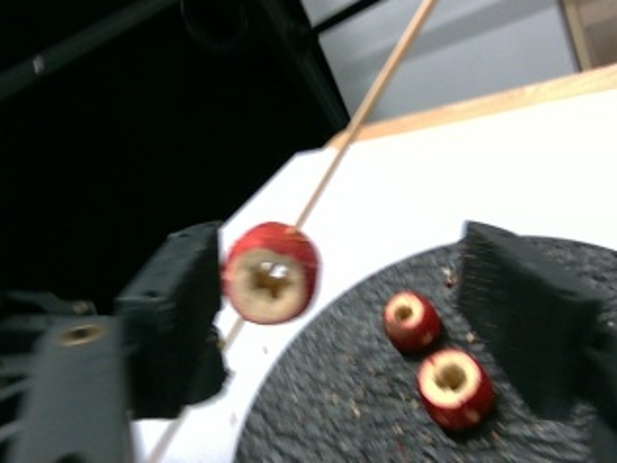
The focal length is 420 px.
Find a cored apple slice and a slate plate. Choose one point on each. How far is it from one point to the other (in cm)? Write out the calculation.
Cored apple slice: at (273, 261), depth ≈ 12.4 cm
Slate plate: at (337, 411), depth ≈ 21.3 cm
Offset in the image plane ≈ 8.6 cm
Depth offset = 21.3 − 12.4 = 8.9 cm
Straight-line distance = √(offset in the image plane² + depth offset²) = √(8.6² + 8.9²) = 12.4 cm
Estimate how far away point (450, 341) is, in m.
0.210
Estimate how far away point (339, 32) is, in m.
1.668
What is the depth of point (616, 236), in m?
0.217
